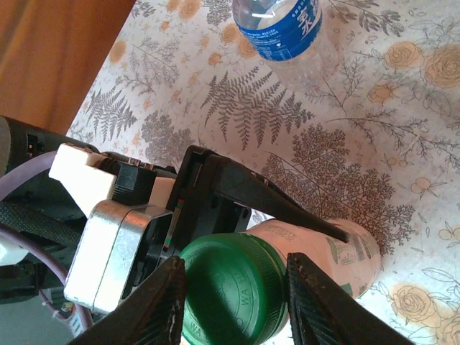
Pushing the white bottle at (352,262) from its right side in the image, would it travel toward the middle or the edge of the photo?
the middle

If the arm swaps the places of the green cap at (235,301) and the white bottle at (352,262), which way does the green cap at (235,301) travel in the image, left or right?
right

